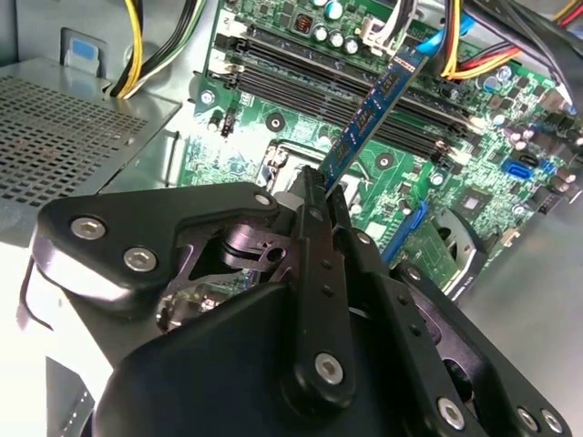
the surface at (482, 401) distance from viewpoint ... 8.9 cm
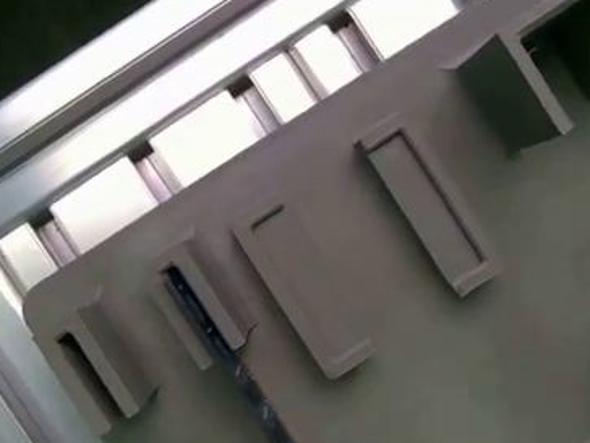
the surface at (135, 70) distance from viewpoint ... 21.2 cm
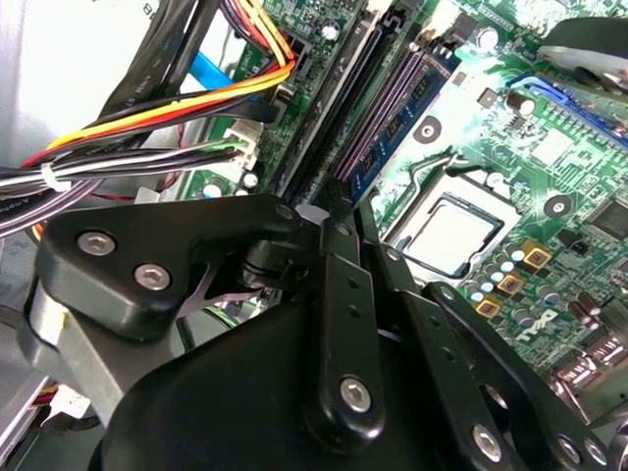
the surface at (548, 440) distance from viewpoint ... 8.0 cm
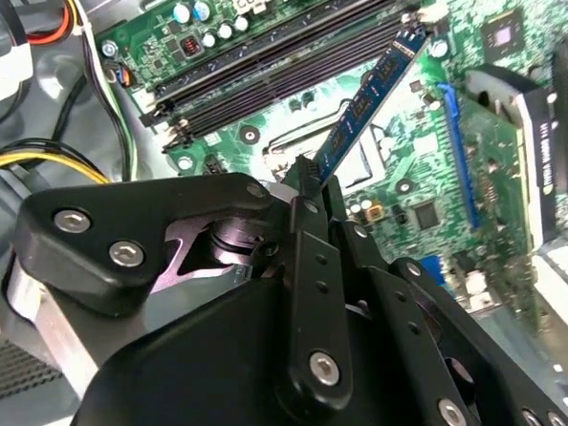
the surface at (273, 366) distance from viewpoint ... 6.9 cm
